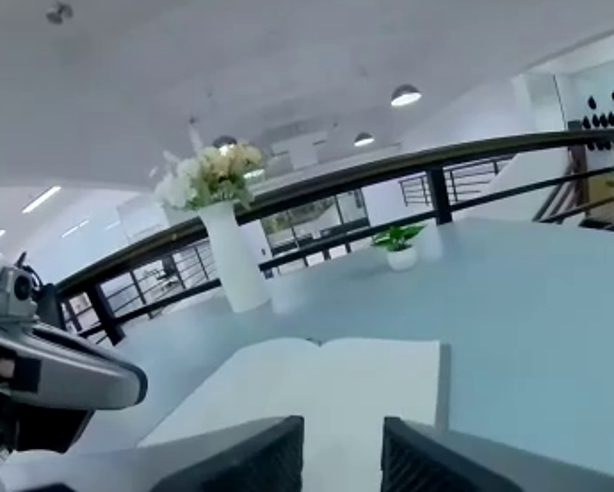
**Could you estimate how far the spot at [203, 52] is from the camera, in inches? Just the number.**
130.7

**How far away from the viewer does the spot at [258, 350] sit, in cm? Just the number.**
35.1

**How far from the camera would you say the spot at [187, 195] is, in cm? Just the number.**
50.8

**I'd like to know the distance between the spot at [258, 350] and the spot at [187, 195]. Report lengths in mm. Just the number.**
328

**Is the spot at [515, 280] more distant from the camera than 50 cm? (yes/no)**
no

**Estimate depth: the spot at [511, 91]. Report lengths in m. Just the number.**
3.217

